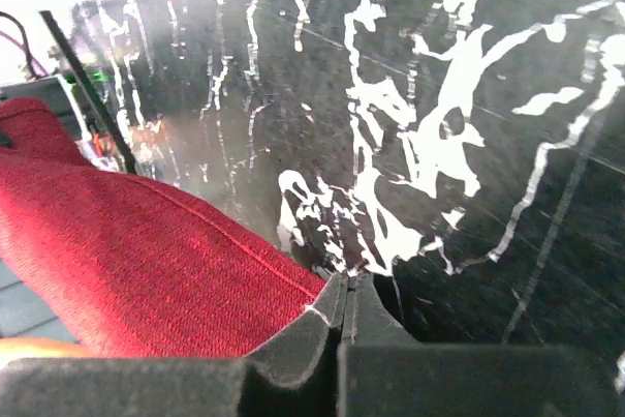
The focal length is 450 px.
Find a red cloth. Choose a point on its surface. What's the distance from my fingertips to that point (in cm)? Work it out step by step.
Where the fingertips would meet: pixel (348, 282), depth ~ 14.9 cm
Red cloth: pixel (163, 284), depth ~ 15.0 cm
Forward = object depth - fingertip depth = 15.0 - 14.9 = 0.1 cm
Right of the fingertips ~ -6.3 cm
Down from the fingertips ~ 0.1 cm
Straight-line distance = sqrt(forward**2 + right**2 + down**2) = sqrt(0.1**2 + (-6.3)**2 + 0.1**2) = 6.3 cm
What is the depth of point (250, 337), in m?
0.141
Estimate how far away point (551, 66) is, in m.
0.074
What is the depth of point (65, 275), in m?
0.153
